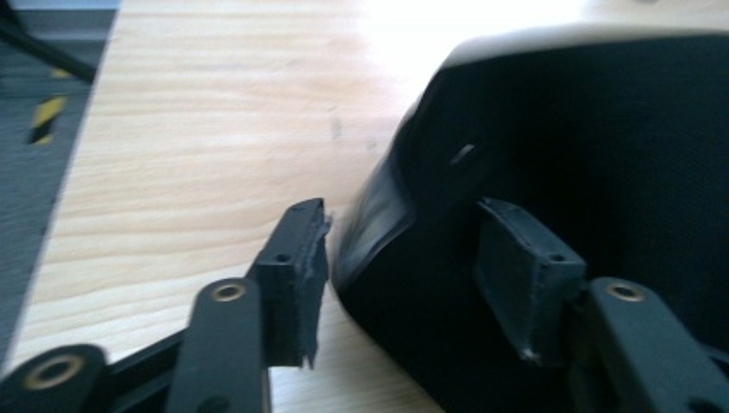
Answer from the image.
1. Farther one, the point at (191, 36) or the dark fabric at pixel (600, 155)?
the point at (191, 36)
